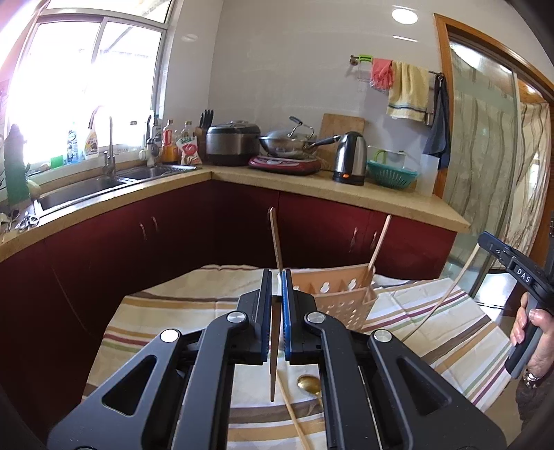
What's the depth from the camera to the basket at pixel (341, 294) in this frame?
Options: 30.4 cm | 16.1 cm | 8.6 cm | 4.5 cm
30.4 cm
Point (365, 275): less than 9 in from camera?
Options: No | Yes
No
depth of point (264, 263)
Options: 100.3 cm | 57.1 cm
100.3 cm
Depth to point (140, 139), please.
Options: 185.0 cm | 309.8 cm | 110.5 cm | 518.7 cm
110.5 cm
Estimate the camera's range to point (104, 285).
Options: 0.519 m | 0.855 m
0.519 m
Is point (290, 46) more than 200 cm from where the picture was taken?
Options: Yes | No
No
